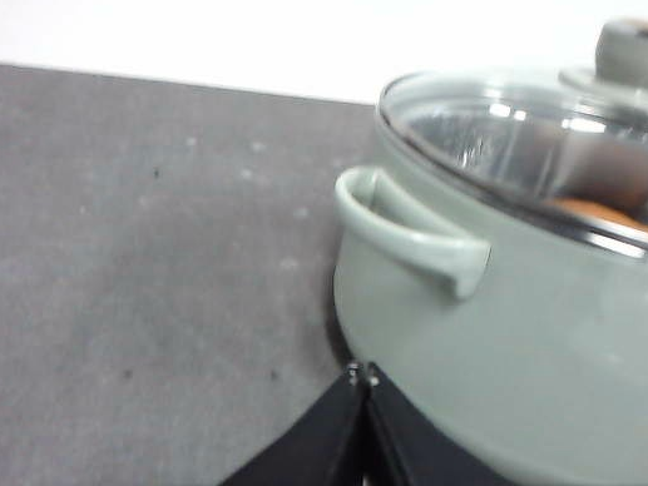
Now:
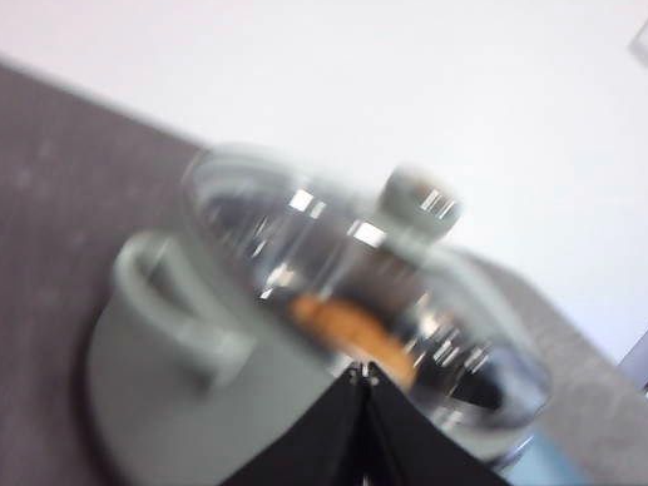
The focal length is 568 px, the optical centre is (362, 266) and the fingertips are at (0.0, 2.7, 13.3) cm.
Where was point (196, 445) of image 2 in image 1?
[456, 356]
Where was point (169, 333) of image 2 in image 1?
[403, 248]
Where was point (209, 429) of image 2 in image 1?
[466, 337]
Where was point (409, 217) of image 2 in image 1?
[637, 73]
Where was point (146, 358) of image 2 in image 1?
[386, 285]
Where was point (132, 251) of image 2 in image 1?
[348, 182]
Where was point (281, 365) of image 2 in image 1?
[530, 254]
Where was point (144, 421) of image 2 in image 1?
[400, 343]
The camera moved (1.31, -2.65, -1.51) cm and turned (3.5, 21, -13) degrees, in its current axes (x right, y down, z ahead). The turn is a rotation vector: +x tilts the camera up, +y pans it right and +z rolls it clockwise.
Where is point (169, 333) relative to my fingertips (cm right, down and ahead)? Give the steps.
Same point in image 1: (403, 248)
Lens distortion: small
Without the rotation = (403, 248) rotated by (-3.5, -21, 13) degrees = (191, 268)
Shift in y = 268 - 333 = -65 px
Pixels from centre = 268 - 266 = 2 px
Depth = (focal length · move down - pixels from centre · move ahead) / shift = (568 · (-2.65) - 2 · (-1.51)) / (-65) = (-1505.2 - (-3.02)) / (-65) = -1502.18 / (-65) = 23.1 cm
Right of the camera = (x - centre x) · depth / focal length = (169 - 362) · 23.1 / 568 = -7.8 cm
Down from the camera = (y - centre y) · depth / focal length = (333 - 266) · 23.1 / 568 = 2.7 cm
From the fingertips = (right, down, depth) - fingertips = (-7.8, 2.7, 23.1) - (0.0, 2.7, 13.3) = (-7.8, 0.0, 9.8) cm
Between the fingers? no
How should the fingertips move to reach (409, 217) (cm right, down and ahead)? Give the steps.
Same point in image 1: (637, 73)
Lens distortion: small
Without the rotation = (637, 73) rotated by (-3.5, -21, 13) degrees = (437, 166)
Shift in y = 166 - 217 = -51 px
Pixels from centre = 166 - 266 = -100 px
Depth = (focal length · move down - pixels from centre · move ahead) / shift = (568 · (-2.65) - (-100) · (-1.51)) / (-51) = (-1505.2 - 151) / (-51) = -1656.2 / (-51) = 32.5 cm
Right of the camera = (x - centre x) · depth / focal length = (409 - 362) · 32.5 / 568 = 2.7 cm
Down from the camera = (y - centre y) · depth / focal length = (217 - 266) · 32.5 / 568 = -2.8 cm
From the fingertips = (right, down, depth) - fingertips = (2.7, -2.8, 32.5) - (0.0, 2.7, 13.3) = (2.7, -5.5, 19.2) cm
Between the fingers? no
